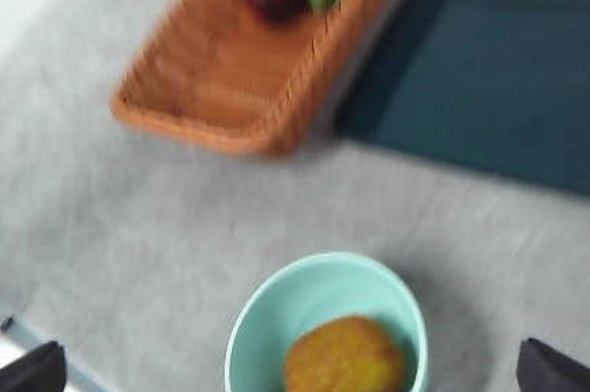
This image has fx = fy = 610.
In the pointing direction, the distance still to close between the jaws and the yellowish fruit is 180 mm.
The lateral offset of the bowl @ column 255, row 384 from the gripper fingertips is 22 mm to the left.
To be level with the bowl, the gripper must still advance 200 mm.
In the plane perpendicular to the gripper's axis, the tool must move to align with the yellowish fruit by 29 mm to the right and 130 mm down.
